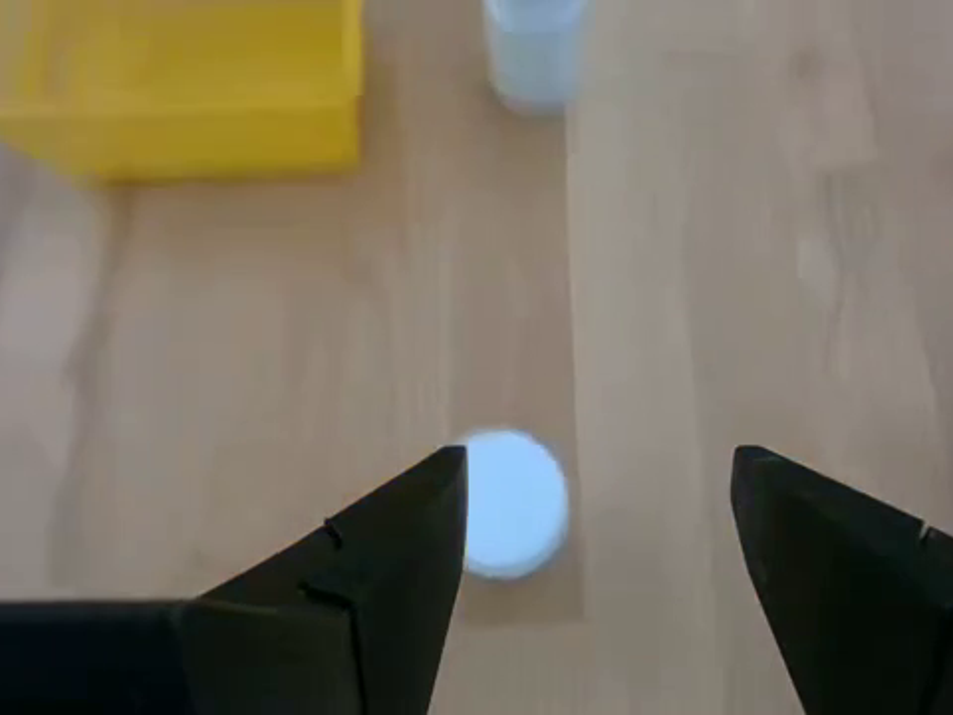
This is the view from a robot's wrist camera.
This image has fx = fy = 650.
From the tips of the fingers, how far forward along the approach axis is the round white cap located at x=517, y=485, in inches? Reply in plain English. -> Along where the gripper points, the separation between its tips and the round white cap located at x=517, y=485 is 2.0 in.
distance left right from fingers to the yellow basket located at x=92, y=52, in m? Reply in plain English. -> The horizontal offset in the image from the tool tip to the yellow basket located at x=92, y=52 is 0.215 m to the left.
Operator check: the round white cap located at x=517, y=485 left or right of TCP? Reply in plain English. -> In this image, the round white cap located at x=517, y=485 sits on the gripper's left.
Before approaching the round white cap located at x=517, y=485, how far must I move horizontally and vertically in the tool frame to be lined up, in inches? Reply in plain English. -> Aligning the claw with the round white cap located at x=517, y=485 in the gripper's own frame takes 0.6 in to the left and 1.4 in down.
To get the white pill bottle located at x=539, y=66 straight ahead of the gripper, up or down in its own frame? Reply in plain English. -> To aim directly at the white pill bottle located at x=539, y=66, the end effector must shift, in its own frame, up.
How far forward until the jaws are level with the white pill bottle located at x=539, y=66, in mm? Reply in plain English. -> For the fingertips to be even with the white pill bottle located at x=539, y=66, the arm must advance 196 mm.
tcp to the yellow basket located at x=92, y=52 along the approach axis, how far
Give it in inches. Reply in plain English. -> Along the tool axis, the yellow basket located at x=92, y=52 sits beyond the tool tip by 9.0 in.
